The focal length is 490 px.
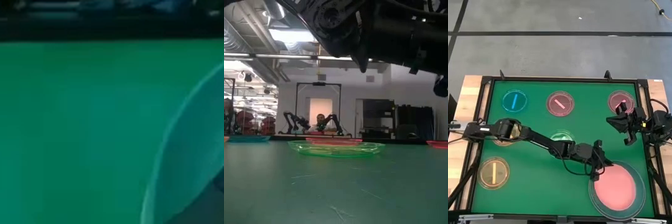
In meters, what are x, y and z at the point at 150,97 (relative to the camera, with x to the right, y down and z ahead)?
(0.021, -0.008, 0.269)

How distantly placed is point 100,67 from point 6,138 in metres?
0.067

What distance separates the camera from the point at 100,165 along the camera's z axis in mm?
237

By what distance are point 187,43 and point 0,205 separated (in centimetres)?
14.4

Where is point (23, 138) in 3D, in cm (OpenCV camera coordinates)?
(-4.1, 1.2, 25.6)

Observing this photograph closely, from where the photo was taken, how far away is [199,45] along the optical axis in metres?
0.301

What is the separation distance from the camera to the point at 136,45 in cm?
30.6

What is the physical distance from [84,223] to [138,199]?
2.4 cm

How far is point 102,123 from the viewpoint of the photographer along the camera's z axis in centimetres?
25.9

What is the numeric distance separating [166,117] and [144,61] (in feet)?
0.165

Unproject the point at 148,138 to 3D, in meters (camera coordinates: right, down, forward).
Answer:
(0.019, 0.013, 0.247)

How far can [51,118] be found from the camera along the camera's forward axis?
0.264m

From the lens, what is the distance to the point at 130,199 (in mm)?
221

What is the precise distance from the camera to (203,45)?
301 millimetres

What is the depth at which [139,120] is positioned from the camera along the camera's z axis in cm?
25.7

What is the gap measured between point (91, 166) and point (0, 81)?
3.35 inches

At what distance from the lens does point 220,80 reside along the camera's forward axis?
20.8 cm
